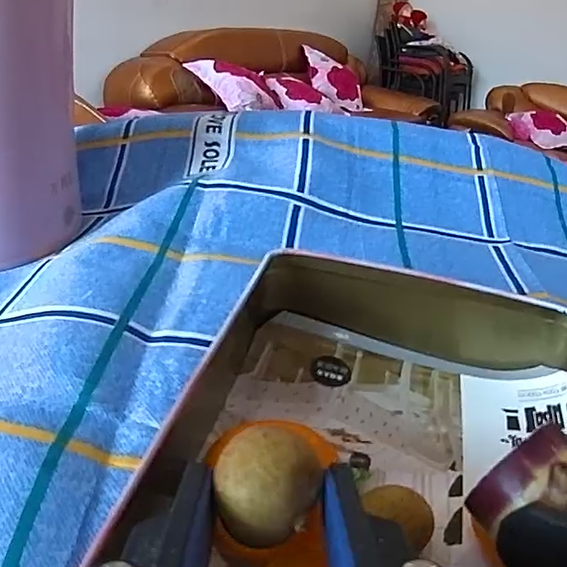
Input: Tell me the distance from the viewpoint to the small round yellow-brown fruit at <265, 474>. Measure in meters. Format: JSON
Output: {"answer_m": 0.106}
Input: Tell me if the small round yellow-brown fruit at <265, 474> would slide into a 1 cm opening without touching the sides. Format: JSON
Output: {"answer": false}
